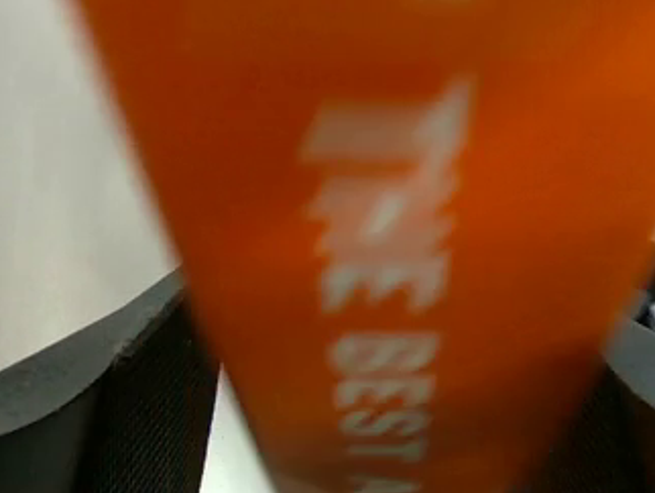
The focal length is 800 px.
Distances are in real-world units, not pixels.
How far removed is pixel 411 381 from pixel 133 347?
34mm

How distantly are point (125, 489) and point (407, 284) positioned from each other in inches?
1.73

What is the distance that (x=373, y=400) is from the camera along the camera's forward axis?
0.089 metres

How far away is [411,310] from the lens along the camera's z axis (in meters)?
0.075

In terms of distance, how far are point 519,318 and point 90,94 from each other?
6.90 inches

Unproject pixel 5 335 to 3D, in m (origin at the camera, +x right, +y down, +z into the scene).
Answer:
(-0.076, 0.021, 0.196)

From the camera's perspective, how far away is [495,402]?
0.297 feet

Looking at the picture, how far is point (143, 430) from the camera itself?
100 millimetres

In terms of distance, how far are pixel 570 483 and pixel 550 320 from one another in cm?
3.4

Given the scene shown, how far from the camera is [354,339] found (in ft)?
0.258

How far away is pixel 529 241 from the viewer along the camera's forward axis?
0.067 m

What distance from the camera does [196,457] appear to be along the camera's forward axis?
12.9cm

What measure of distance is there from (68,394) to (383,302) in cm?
3.4

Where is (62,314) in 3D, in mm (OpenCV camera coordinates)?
(-68, 17, 211)

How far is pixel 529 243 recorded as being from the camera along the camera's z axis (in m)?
0.067

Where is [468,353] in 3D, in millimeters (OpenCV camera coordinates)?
(14, 11, 81)

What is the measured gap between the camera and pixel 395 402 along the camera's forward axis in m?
0.089

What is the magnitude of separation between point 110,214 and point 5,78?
0.158 ft
